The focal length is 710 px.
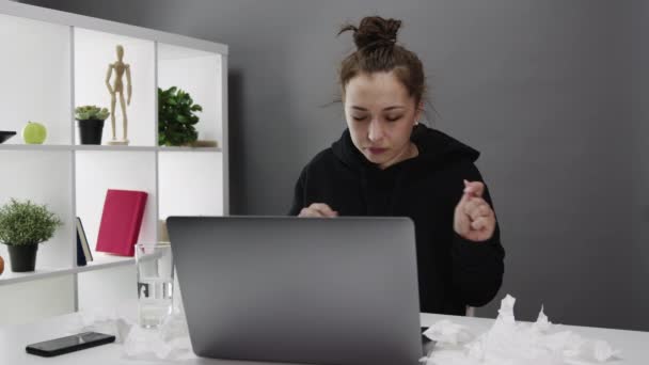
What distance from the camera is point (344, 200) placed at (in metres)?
2.00

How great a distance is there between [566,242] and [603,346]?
5.56ft

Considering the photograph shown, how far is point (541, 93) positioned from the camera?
8.95 ft

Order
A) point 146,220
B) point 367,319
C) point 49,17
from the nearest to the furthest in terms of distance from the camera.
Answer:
point 367,319 → point 49,17 → point 146,220

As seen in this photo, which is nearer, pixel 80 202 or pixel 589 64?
pixel 589 64

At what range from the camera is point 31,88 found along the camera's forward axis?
2670mm

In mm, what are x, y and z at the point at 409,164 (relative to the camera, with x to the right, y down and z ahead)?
(230, -48, 1923)

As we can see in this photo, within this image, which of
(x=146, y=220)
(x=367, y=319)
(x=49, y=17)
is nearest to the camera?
(x=367, y=319)

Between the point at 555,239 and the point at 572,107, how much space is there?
506mm

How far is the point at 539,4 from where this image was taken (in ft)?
8.91

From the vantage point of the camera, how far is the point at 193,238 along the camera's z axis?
42.5 inches

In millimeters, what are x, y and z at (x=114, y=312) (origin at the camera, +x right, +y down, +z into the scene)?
(-395, 244, 1336)

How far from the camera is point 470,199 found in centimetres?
138

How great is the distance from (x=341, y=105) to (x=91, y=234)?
1.25 meters

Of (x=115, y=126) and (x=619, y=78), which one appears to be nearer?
(x=619, y=78)

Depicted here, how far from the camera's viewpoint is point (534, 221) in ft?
9.04

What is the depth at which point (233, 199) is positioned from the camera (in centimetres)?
352

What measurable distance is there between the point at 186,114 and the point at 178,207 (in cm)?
47

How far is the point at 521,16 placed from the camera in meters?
2.76

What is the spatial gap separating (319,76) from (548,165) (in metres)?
1.11

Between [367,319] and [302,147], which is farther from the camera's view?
[302,147]

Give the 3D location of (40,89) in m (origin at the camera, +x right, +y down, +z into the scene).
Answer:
(-1.07, -0.35, 2.68)

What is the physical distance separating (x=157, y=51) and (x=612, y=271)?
2.05 metres
